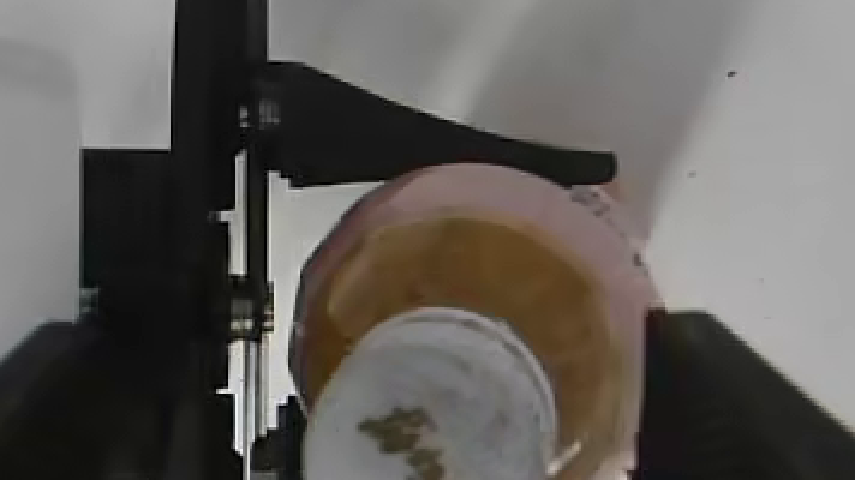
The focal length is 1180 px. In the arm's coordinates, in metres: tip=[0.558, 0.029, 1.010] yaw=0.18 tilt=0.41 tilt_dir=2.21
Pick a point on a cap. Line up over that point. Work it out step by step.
Cap: pixel (428, 450)
Where the gripper would land: (373, 405)
Error right in the image ≈ 0.007 m
Error up in the image ≈ -0.002 m
Image right, in the arm's axes = (cos(yaw), sin(yaw)) = (cos(0.18), sin(0.18)) = (0.984, 0.179)
Image up, in the arm's axes = (-sin(yaw), cos(yaw)) = (-0.179, 0.984)
Move = error right · image right + error up · image up = 0.007 · (0.984, 0.179) + (-0.002) · (-0.179, 0.984) = (0.007, -0.001) m
New position = tip + move = (0.558, 0.029) + (0.007, -0.001) = (0.565, 0.028) m
Distance to move = √(0.007² + (-0.001)²) = 0.007 m
Lined up already (within 0.02 m)? 0.007 < 0.02, so yes
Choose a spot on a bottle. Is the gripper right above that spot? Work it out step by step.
Bottle: pixel (474, 277)
Where the gripper would land: (373, 405)
Error right in the image ≈ 0.008 m
Error up in the image ≈ 0.009 m
Image right, in the arm's axes = (cos(yaw), sin(yaw)) = (cos(0.18), sin(0.18)) = (0.984, 0.179)
Image up, in the arm's axes = (-sin(yaw), cos(yaw)) = (-0.179, 0.984)
Move = error right · image right + error up · image up = 0.008 · (0.984, 0.179) + 0.009 · (-0.179, 0.984) = (0.006, 0.010) m
New position = tip + move = (0.558, 0.029) + (0.006, 0.010) = (0.564, 0.039) m
Distance to move = √(0.006² + 0.010²) = 0.012 m
Lined up (within 0.02 m)? 0.012 < 0.02, so yes
